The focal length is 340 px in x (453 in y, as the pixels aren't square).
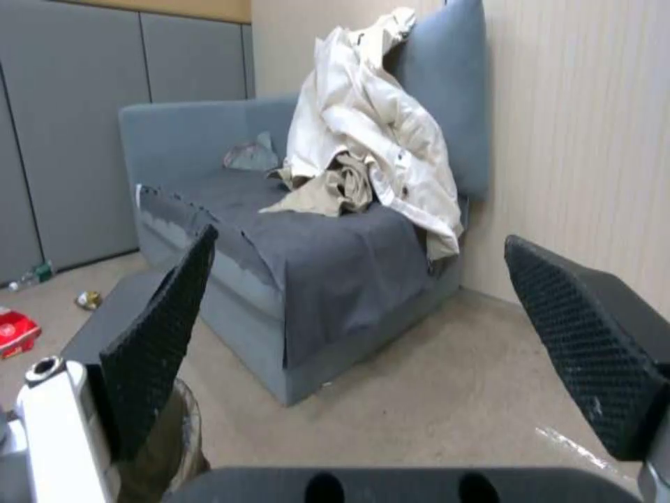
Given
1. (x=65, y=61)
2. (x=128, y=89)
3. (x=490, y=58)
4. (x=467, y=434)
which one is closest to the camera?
(x=467, y=434)

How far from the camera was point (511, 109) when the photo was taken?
3.231 feet

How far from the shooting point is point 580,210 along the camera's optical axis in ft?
2.97

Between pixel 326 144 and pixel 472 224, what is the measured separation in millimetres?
521

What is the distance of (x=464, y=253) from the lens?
117.4 cm

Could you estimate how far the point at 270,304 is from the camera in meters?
0.68

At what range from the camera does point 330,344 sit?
0.79 metres

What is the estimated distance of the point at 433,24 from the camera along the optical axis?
3.198 feet

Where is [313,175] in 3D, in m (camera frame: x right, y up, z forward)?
(-0.073, 0.183, 1.085)

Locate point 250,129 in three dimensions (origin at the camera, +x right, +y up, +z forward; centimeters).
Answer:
(-44.0, 47.6, 175.7)

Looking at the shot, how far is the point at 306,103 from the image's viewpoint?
1.24 m

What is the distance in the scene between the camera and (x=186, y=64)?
1.72 metres

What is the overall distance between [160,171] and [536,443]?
161.5cm

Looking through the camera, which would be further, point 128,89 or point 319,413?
point 128,89

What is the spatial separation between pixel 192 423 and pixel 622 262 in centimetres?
101.9

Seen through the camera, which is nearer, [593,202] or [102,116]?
[593,202]

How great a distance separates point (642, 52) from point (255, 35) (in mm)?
1691

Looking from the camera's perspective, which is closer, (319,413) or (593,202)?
(319,413)

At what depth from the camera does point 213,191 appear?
1.17 metres

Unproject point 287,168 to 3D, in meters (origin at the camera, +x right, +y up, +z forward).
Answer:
(-0.162, 0.209, 1.133)

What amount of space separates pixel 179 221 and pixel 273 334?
1.663 ft

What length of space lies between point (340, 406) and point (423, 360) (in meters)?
0.25

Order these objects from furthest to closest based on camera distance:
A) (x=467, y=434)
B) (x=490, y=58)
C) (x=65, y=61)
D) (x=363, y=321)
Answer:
(x=65, y=61), (x=490, y=58), (x=363, y=321), (x=467, y=434)
